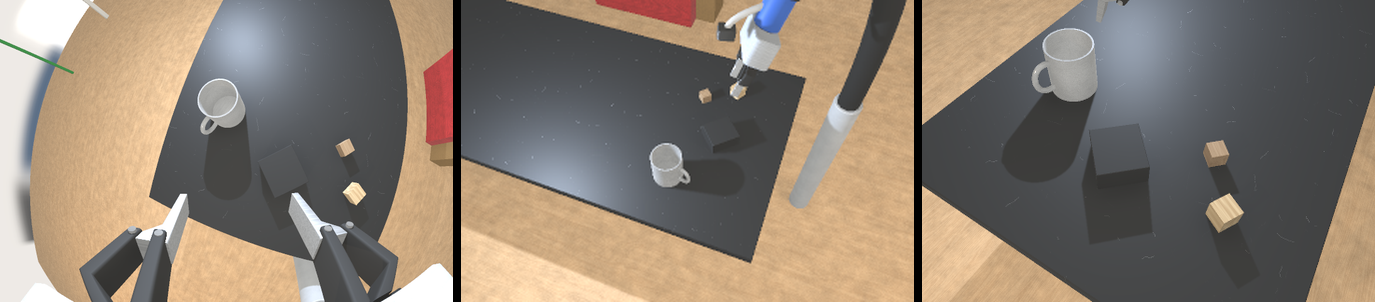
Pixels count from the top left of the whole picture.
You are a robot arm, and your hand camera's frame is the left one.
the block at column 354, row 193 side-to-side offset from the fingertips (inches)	right 10.8
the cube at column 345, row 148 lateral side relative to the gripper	right
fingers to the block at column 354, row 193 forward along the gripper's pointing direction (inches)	6.8
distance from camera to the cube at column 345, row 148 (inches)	13.2
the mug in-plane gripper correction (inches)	left 1.0, up 2.6
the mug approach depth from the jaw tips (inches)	13.9
